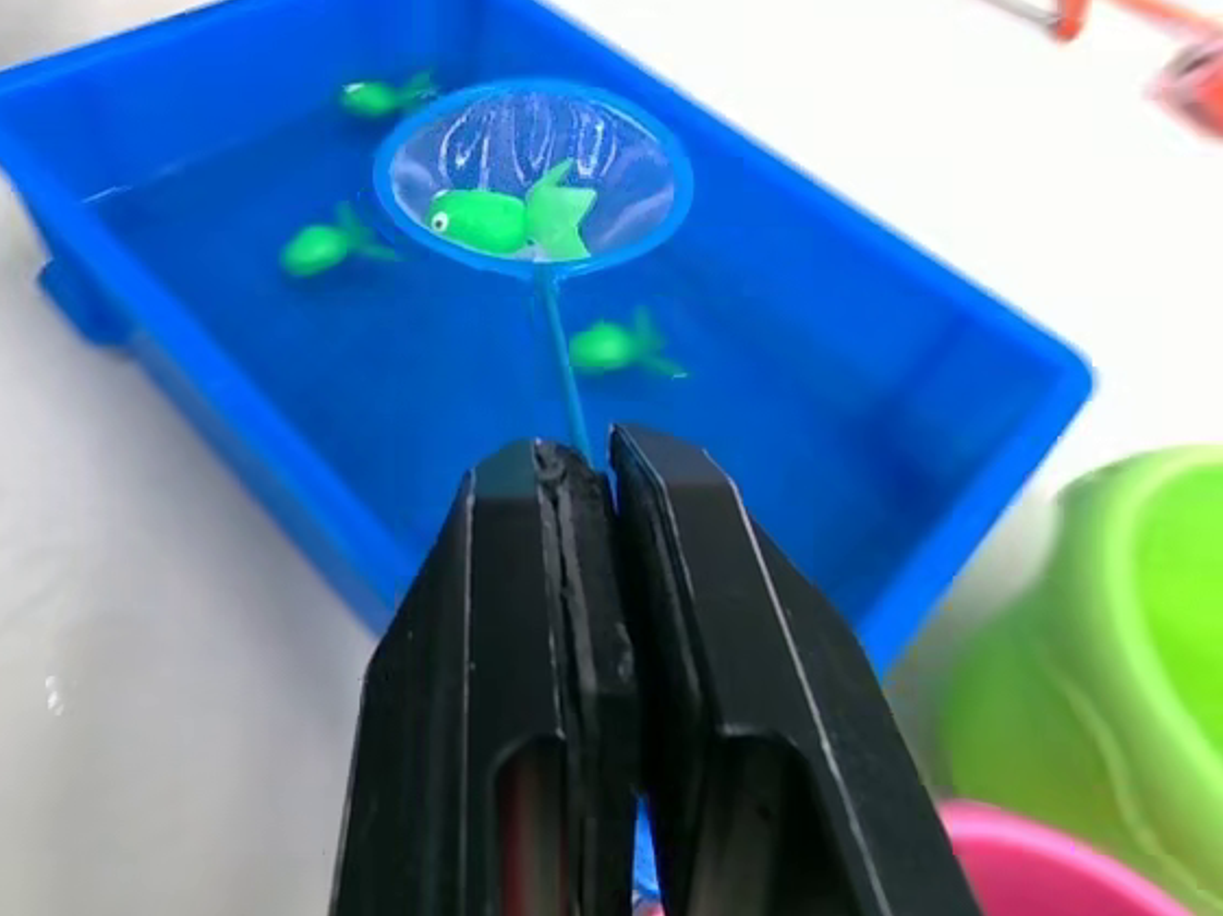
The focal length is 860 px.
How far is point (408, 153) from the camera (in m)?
0.199
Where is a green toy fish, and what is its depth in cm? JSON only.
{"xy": [487, 221], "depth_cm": 20.2}
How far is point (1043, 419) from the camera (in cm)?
25.0
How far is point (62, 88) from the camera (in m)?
0.261
